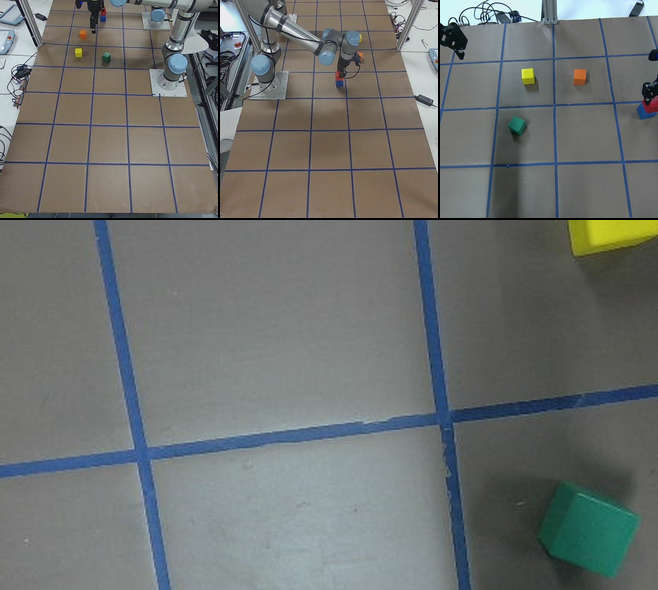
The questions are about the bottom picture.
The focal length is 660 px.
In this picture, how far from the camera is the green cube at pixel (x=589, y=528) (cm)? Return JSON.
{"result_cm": 46.2}
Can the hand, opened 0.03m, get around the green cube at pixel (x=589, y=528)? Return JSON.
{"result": false}
